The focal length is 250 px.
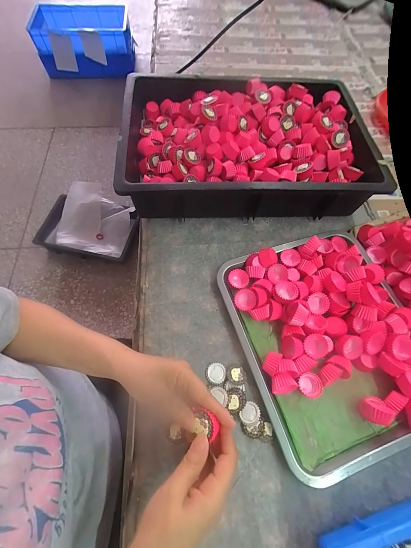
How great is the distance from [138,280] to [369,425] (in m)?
0.39

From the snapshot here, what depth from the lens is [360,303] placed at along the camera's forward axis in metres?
0.35

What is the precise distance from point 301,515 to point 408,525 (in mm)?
104

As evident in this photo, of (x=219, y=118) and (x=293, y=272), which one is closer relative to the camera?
(x=293, y=272)

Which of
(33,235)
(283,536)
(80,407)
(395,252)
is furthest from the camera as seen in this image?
(33,235)

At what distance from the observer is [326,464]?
300mm

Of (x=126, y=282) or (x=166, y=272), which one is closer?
(x=166, y=272)

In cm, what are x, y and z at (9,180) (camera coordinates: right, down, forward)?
(-124.4, -59.7, 156.0)

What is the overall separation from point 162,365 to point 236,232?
0.27 m

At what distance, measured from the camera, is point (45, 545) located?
0.690 feet

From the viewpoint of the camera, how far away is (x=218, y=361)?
35.4 cm

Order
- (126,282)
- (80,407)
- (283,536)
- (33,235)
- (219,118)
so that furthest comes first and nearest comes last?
(33,235) → (126,282) → (219,118) → (80,407) → (283,536)

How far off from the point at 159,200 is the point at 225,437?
0.33m

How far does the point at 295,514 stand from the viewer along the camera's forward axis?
28.6 centimetres

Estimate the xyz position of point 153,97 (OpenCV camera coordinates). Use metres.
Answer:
(-0.111, -0.376, 0.524)

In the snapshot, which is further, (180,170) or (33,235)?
(33,235)

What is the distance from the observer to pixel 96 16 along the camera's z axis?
1.77 m

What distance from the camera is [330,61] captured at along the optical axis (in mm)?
688

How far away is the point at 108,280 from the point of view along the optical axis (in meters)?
1.19

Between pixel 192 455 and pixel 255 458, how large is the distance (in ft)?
0.40

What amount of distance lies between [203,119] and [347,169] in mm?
271

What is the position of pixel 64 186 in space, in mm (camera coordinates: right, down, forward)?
(-820, -508, 1426)

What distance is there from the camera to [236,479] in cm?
29.7
